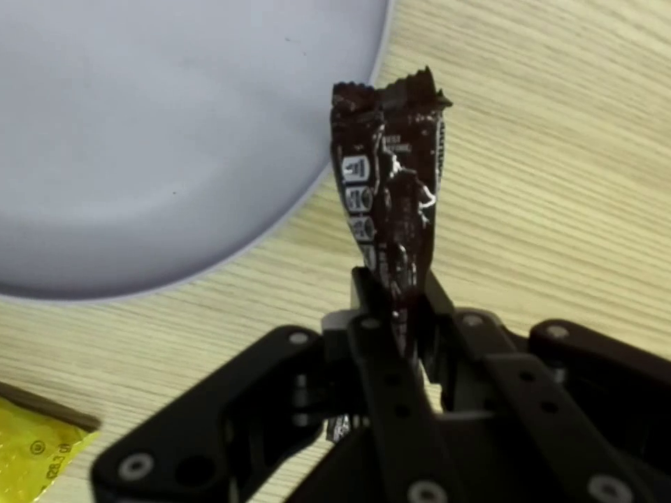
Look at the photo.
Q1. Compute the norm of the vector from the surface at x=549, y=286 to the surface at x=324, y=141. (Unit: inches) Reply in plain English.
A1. The Euclidean distance from the surface at x=549, y=286 to the surface at x=324, y=141 measures 5.3 in.

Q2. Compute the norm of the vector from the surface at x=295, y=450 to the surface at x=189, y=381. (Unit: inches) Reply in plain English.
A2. The Euclidean distance from the surface at x=295, y=450 to the surface at x=189, y=381 measures 6.3 in.

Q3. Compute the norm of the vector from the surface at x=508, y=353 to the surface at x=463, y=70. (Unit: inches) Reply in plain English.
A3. The Euclidean distance from the surface at x=508, y=353 to the surface at x=463, y=70 measures 5.6 in.

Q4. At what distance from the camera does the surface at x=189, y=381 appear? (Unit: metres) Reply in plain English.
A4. The depth of the surface at x=189, y=381 is 0.263 m.

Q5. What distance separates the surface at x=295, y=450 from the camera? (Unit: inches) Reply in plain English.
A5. In this image, the depth of the surface at x=295, y=450 is roughly 4.7 in.

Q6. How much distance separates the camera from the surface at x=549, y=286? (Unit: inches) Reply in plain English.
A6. The distance between the lens and the surface at x=549, y=286 is 10.2 in.

